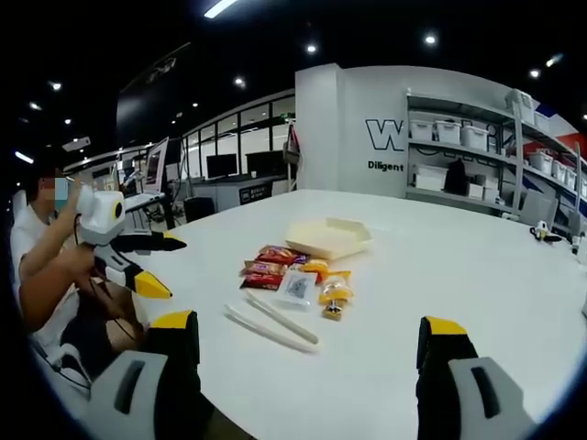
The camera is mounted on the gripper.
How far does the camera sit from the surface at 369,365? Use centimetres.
Roughly 16.8 centimetres.
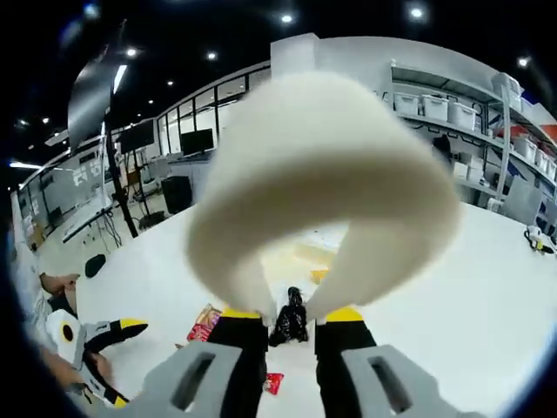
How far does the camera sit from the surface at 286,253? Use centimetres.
Roughly 37.2 centimetres.
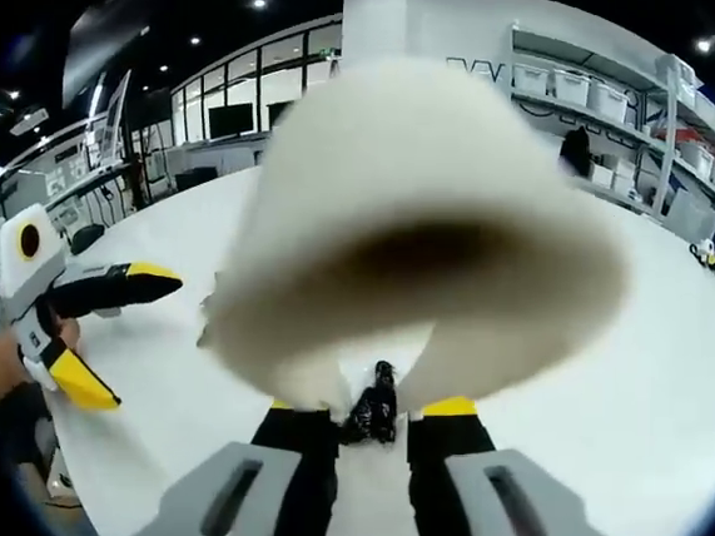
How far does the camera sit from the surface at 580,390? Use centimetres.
Roughly 11.6 centimetres.
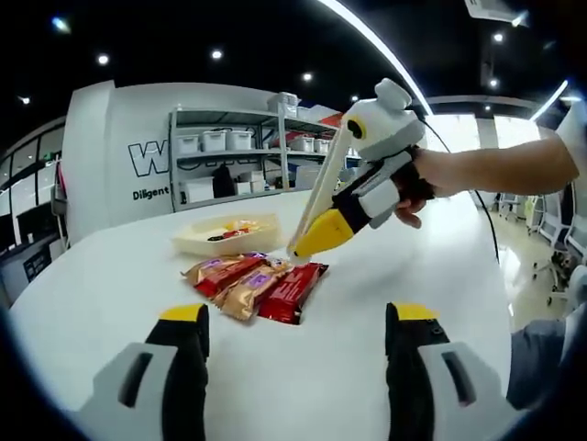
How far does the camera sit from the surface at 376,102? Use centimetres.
Roughly 15.6 centimetres.
